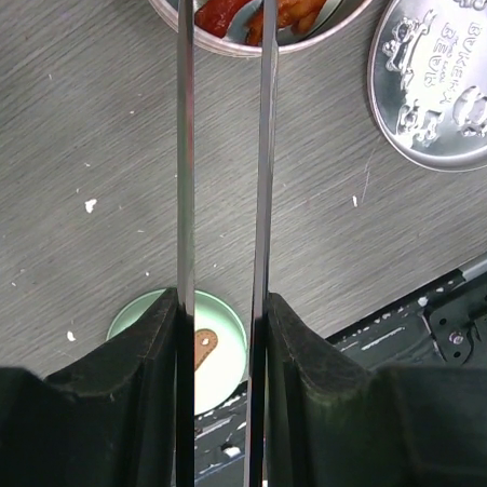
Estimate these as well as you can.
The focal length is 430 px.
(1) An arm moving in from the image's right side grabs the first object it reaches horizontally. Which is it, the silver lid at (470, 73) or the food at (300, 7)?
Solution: the silver lid
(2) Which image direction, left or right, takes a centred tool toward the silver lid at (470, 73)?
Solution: right
